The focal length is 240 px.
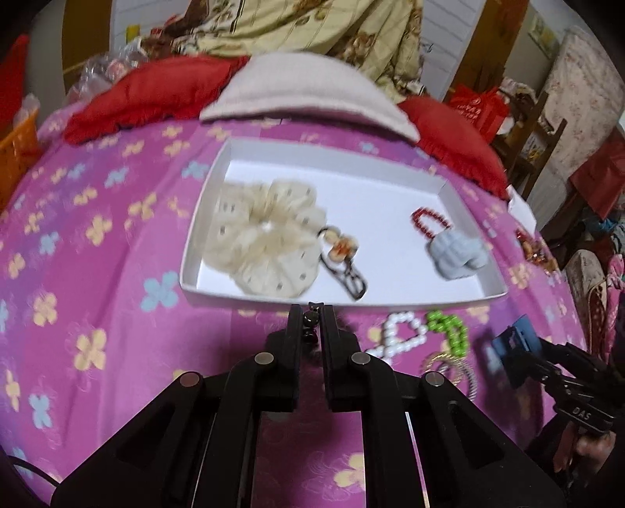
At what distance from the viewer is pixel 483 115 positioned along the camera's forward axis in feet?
2.641

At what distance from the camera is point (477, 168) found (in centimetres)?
44.5

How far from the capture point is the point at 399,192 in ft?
1.069

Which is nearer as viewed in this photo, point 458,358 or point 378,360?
point 378,360

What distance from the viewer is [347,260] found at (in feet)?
0.731

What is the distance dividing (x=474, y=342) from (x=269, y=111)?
1.513ft

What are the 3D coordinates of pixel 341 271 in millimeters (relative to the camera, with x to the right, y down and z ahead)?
(30, 15, 219)

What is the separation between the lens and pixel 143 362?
0.135 meters

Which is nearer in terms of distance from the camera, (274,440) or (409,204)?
(274,440)

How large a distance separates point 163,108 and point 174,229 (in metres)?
0.303

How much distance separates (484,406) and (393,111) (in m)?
0.508

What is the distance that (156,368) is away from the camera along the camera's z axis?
0.136m

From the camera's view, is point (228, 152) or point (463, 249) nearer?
point (463, 249)

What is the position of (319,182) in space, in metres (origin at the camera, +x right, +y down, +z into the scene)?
(0.013, -0.093, 0.294)

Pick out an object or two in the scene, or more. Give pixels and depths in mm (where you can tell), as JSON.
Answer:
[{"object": "orange charm", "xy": [341, 248], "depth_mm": 227}, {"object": "shallow white tray", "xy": [449, 187], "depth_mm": 325}, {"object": "purple flowered bedspread", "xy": [97, 254]}, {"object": "cream scrunchie", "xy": [270, 238], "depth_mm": 189}, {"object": "green bead bracelet", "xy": [449, 332]}]

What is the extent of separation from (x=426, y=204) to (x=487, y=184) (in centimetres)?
28.7

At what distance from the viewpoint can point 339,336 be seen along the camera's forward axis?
0.312 feet

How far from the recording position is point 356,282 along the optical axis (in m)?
0.217
